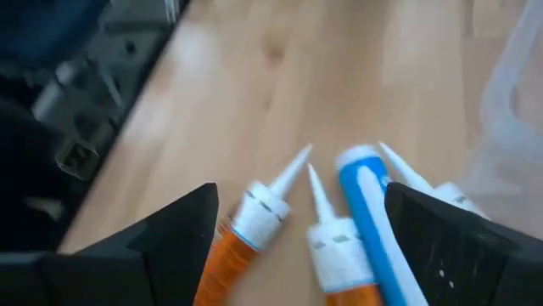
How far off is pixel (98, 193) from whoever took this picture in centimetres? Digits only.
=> 39.6
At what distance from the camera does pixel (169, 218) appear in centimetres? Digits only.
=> 7.2
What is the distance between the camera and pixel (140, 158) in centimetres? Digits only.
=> 40.5
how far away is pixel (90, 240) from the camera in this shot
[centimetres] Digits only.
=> 36.2
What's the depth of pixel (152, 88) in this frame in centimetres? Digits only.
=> 47.0
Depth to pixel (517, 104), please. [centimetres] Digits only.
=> 29.4
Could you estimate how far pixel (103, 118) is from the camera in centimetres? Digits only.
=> 43.8
